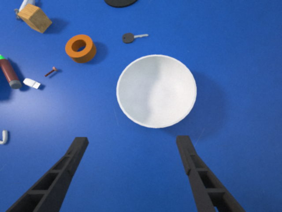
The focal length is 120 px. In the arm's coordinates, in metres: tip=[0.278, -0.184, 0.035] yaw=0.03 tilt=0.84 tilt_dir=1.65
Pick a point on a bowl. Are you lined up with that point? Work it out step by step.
Bowl: pixel (156, 91)
Going straight down, the gripper lands at: (141, 141)
Gap right in the picture ≈ 0.031 m
Gap up in the picture ≈ 0.089 m
Picture right, in the arm's axes = (cos(yaw), sin(yaw)) = (cos(0.03), sin(0.03)) = (1.000, 0.030)
Picture up, in the arm's axes = (-sin(yaw), cos(yaw)) = (-0.030, 1.000)
Move = gap right * picture right + gap up * picture up = 0.031 * (1.000, 0.030) + 0.089 * (-0.030, 1.000) = (0.028, 0.090) m
Target = tip + move = (0.278, -0.184) + (0.028, 0.090) = (0.306, -0.094) m
Distance to move = sqrt(0.028^2 + 0.090^2) = 0.094 m
Lined up (within 0.02 m)? 0.094 >= 0.02, so no
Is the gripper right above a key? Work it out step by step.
Key: pixel (131, 37)
Going straight down, the gripper lands at: (141, 141)
Gap right in the picture ≈ -0.017 m
Gap up in the picture ≈ 0.220 m
Picture right, in the arm's axes = (cos(yaw), sin(yaw)) = (cos(0.03), sin(0.03)) = (1.000, 0.030)
Picture up, in the arm's axes = (-sin(yaw), cos(yaw)) = (-0.030, 1.000)
Move = gap right * picture right + gap up * picture up = -0.017 * (1.000, 0.030) + 0.220 * (-0.030, 1.000) = (-0.024, 0.219) m
Target = tip + move = (0.278, -0.184) + (-0.024, 0.219) = (0.254, 0.035) m
Distance to move = sqrt((-0.024)^2 + 0.219^2) = 0.220 m
Lined up (within 0.02 m)? 0.220 >= 0.02, so no
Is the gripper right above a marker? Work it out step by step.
Marker: pixel (9, 73)
Going straight down, the gripper lands at: (141, 141)
Gap right in the picture ≈ -0.268 m
Gap up in the picture ≈ 0.139 m
Picture right, in the arm's axes = (cos(yaw), sin(yaw)) = (cos(0.03), sin(0.03)) = (1.000, 0.030)
Picture up, in the arm's axes = (-sin(yaw), cos(yaw)) = (-0.030, 1.000)
Move = gap right * picture right + gap up * picture up = -0.268 * (1.000, 0.030) + 0.139 * (-0.030, 1.000) = (-0.272, 0.131) m
Target = tip + move = (0.278, -0.184) + (-0.272, 0.131) = (0.006, -0.053) m
Distance to move = sqrt((-0.272)^2 + 0.131^2) = 0.302 m
Lined up (within 0.02 m)? 0.302 >= 0.02, so no
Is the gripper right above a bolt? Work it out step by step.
Bolt: pixel (51, 71)
Going straight down, the gripper lands at: (141, 141)
Gap right in the picture ≈ -0.187 m
Gap up in the picture ≈ 0.144 m
Picture right, in the arm's axes = (cos(yaw), sin(yaw)) = (cos(0.03), sin(0.03)) = (1.000, 0.030)
Picture up, in the arm's axes = (-sin(yaw), cos(yaw)) = (-0.030, 1.000)
Move = gap right * picture right + gap up * picture up = -0.187 * (1.000, 0.030) + 0.144 * (-0.030, 1.000) = (-0.191, 0.138) m
Target = tip + move = (0.278, -0.184) + (-0.191, 0.138) = (0.087, -0.046) m
Distance to move = sqrt((-0.191)^2 + 0.138^2) = 0.236 m
Lined up (within 0.02 m)? 0.236 >= 0.02, so no
